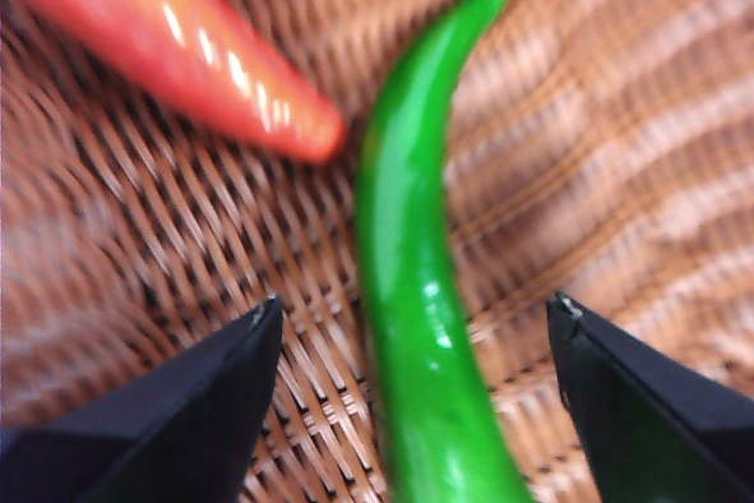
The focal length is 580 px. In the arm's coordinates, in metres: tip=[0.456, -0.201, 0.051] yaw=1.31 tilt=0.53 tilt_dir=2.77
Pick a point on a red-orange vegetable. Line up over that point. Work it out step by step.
Red-orange vegetable: at (167, 32)
Going straight down, the gripper lands at: (415, 313)
Gap right in the picture ≈ -0.056 m
Gap up in the picture ≈ 0.063 m
Picture right, in the arm's axes = (cos(yaw), sin(yaw)) = (cos(1.31), sin(1.31)) = (0.258, 0.966)
Picture up, in the arm's axes = (-sin(yaw), cos(yaw)) = (-0.966, 0.258)
Move = gap right × picture right + gap up × picture up = -0.056 × (0.258, 0.966) + 0.063 × (-0.966, 0.258) = (-0.075, -0.038) m
Target = tip + move = (0.456, -0.201) + (-0.075, -0.038) = (0.381, -0.239) m
Length of the move = √((-0.075)² + (-0.038)²) = 0.084 m
Lined up to begin with (within 0.02 m)? 0.084 ≥ 0.02, so no
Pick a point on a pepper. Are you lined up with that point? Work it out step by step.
Pepper: at (415, 275)
Going straight down, the gripper lands at: (415, 313)
Gap right in the picture ≈ 0.000 m
Gap up in the picture ≈ 0.009 m
Picture right, in the arm's axes = (cos(yaw), sin(yaw)) = (cos(1.31), sin(1.31)) = (0.258, 0.966)
Picture up, in the arm's axes = (-sin(yaw), cos(yaw)) = (-0.966, 0.258)
Move = gap right × picture right + gap up × picture up = 0.000 × (0.258, 0.966) + 0.009 × (-0.966, 0.258) = (-0.009, 0.002) m
Target = tip + move = (0.456, -0.201) + (-0.009, 0.002) = (0.447, -0.199) m
Length of the move = √((-0.009)² + 0.002²) = 0.009 m
Lined up (within 0.02 m)? 0.009 < 0.02, so yes
